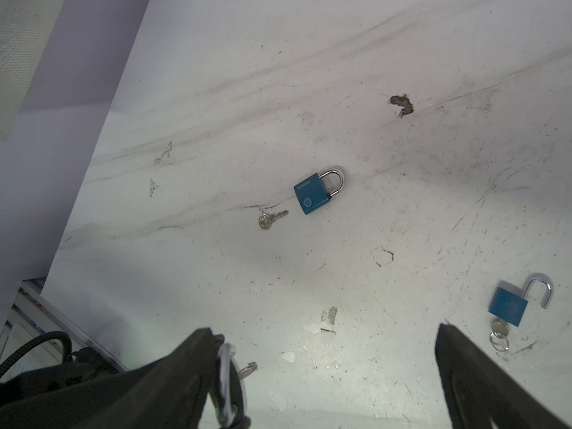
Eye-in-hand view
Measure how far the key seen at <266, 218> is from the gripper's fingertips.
25.5 centimetres.
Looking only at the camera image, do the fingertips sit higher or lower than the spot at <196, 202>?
Lower.
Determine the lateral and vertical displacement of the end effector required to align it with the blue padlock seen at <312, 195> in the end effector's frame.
Left by 0.8 centimetres, then down by 5.3 centimetres.
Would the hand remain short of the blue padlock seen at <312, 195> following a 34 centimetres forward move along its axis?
No.
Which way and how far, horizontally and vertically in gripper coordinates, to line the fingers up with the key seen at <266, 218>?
Left by 6.9 centimetres, then down by 9.3 centimetres.
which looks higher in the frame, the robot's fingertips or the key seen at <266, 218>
The key seen at <266, 218>.
